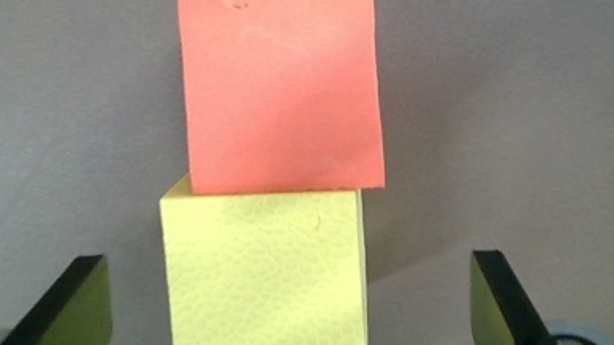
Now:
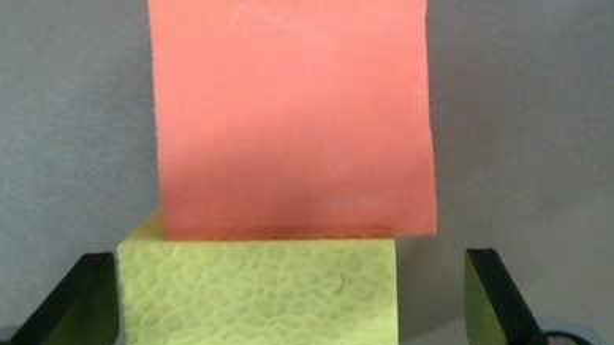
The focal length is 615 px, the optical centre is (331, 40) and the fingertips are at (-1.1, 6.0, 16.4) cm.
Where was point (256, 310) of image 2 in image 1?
[258, 242]
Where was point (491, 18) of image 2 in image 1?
[435, 29]
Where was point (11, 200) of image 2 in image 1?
[63, 177]
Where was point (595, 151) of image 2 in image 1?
[516, 129]
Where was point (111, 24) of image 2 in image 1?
[141, 38]
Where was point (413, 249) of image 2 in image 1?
[370, 195]
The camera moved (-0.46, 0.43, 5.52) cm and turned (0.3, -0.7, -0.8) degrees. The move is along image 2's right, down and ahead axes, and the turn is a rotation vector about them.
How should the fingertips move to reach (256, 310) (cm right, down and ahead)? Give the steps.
In image 1: (258, 242)
Lens distortion: small
Without the rotation = (258, 242) rotated by (-0.3, 0.7, 0.8) degrees = (263, 244)
Parallax in y = 244 - 310 = -66 px
Pixels from centre = 244 - 40 = 204 px
Depth = (focal length × move down - pixels from centre × move ahead) / parallax = (615 × 0.43 - 204 × 5.52) / (-66) = (264.45 - 1126.08) / (-66) = -861.63 / (-66) = 13.1 cm
Right of the camera = (x - centre x) × depth / focal length = (256 - 331) × 13.1 / 615 = -1.6 cm
Down from the camera = (y - centre y) × depth / focal length = (310 - 40) × 13.1 / 615 = 5.8 cm
Offset = (right, down, depth) - fingertips = (-1.6, 5.8, 13.1) - (-1.1, 6.0, 16.4) = (-0.5, -0.2, -3.3) cm
If I closed now, would that point be between the fingertips? maybe
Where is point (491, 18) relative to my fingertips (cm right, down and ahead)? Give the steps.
In image 1: (435, 29)
Lens distortion: small
Without the rotation = (435, 29) rotated by (-0.3, 0.7, 0.8) degrees = (443, 34)
Parallax in x = 443 - 491 = -48 px
Pixels from centre = 443 - 331 = 112 px
Depth = (focal length × move right - pixels from centre × move ahead) / parallax = (615 × (-0.46) - 112 × 5.52) / (-48) = (-282.9 - 618.24) / (-48) = -901.14 / (-48) = 18.8 cm
Right of the camera = (x - centre x) × depth / focal length = (491 - 331) × 18.8 / 615 = 4.9 cm
Down from the camera = (y - centre y) × depth / focal length = (18 - 40) × 18.8 / 615 = -0.7 cm
Offset = (right, down, depth) - fingertips = (4.9, -0.7, 18.8) - (-1.1, 6.0, 16.4) = (6.0, -6.7, 2.4) cm
If I closed now, would that point be between the fingertips? no
